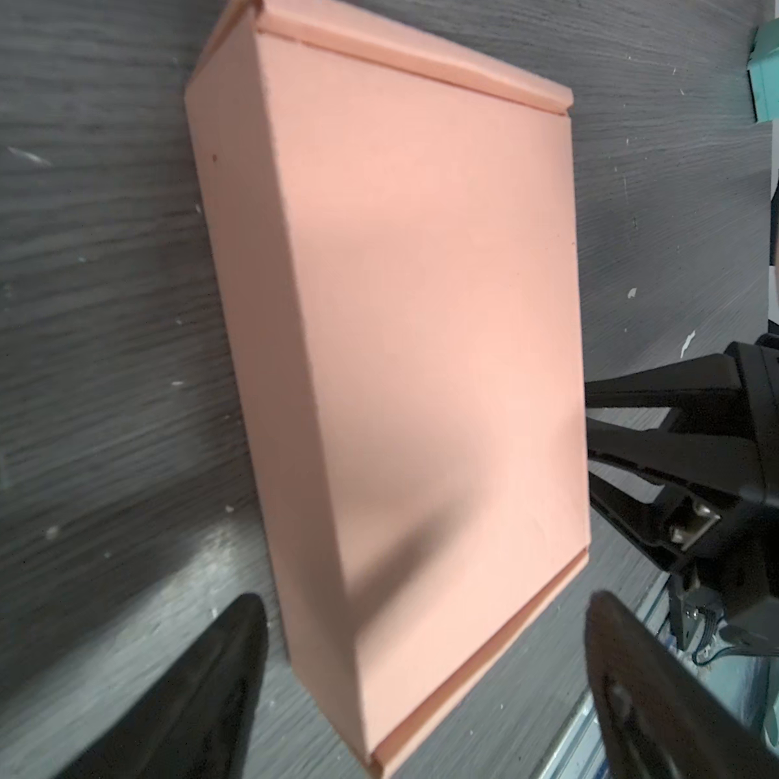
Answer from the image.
Centering the tool tip on the box near 409,322 calls for a sideways translation of 0.1 centimetres left.
Ignoring sideways offset, the box near 409,322 is ahead of the fingertips along the approach axis by 3.1 centimetres.
